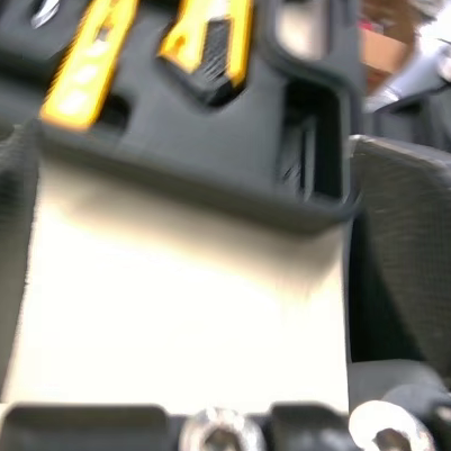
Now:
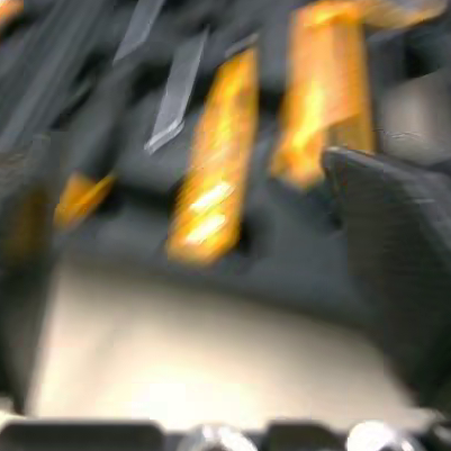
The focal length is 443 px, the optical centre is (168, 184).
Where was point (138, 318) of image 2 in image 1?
hidden
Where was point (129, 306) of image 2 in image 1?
out of view
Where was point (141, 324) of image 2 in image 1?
hidden
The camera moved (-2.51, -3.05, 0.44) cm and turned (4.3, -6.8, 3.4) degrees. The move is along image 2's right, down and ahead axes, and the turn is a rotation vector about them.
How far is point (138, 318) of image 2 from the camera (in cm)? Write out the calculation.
Match in image 1: hidden, so can't triangulate
Estimated depth ≈ 16.1 cm
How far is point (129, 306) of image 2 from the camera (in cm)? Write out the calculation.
Match in image 1: out of view, so can't triangulate
Estimated depth ≈ 16.3 cm
